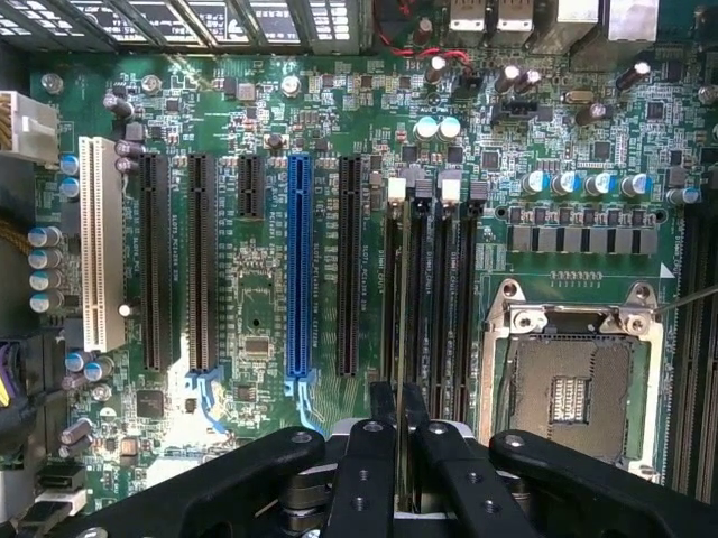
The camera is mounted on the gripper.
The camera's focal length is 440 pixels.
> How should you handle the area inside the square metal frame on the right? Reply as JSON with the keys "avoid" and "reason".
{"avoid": "touching or pressing on the inside of the frame", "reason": "the contacts there are delicate and easily damaged"}
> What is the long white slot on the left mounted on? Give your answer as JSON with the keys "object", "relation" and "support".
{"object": "long white slot", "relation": "on", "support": "green circuit board"}
> For this image, determine the depth of the CPU socket located at (572,392).
19cm
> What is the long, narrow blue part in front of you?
It is an expansion card slot.
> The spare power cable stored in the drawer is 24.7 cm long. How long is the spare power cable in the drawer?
The spare power cable is 24.7 cm long.
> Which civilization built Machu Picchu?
Machu Picchu was built by the Inca.
